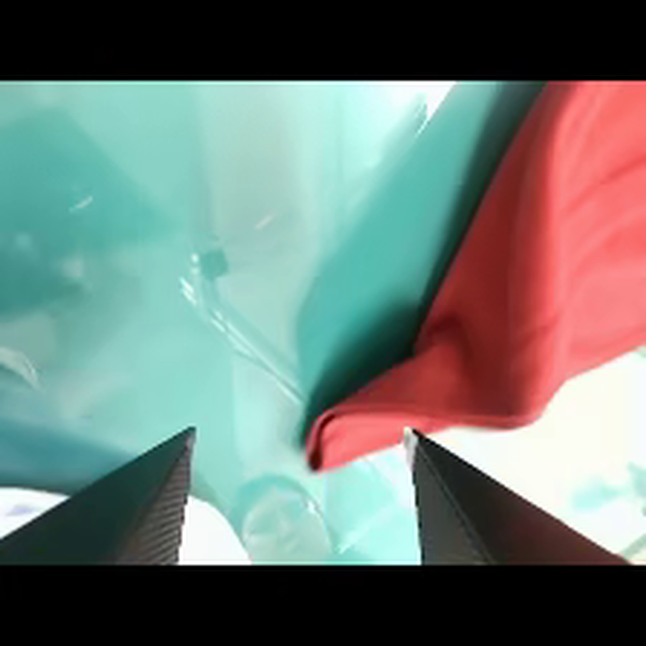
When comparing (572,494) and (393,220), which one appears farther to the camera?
(572,494)

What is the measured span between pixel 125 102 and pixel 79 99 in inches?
0.47

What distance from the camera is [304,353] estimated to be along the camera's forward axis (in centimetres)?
25.8

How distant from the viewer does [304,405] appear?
0.888 feet

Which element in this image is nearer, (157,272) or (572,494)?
(157,272)

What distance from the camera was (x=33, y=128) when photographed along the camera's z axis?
17.3 centimetres

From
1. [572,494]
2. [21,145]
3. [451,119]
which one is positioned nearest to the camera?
[21,145]

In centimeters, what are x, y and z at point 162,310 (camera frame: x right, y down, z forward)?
(-4.3, -0.8, 21.7)

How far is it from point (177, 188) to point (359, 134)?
64 mm

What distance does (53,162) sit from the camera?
0.180 m

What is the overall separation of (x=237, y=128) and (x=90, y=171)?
0.045m

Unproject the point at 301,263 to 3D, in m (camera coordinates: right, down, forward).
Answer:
(0.000, -0.024, 0.238)

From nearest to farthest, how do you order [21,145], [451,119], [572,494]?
[21,145] < [451,119] < [572,494]

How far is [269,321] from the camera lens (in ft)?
0.794

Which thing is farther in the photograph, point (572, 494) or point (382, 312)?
point (572, 494)

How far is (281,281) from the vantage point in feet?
0.775

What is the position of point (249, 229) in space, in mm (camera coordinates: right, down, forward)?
(-16, -33, 220)

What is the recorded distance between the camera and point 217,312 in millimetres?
229

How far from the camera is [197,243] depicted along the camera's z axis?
21.2 centimetres

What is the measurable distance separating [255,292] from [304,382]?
0.049m

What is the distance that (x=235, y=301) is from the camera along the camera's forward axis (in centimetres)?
23.0

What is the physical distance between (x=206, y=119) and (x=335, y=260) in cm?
7.2
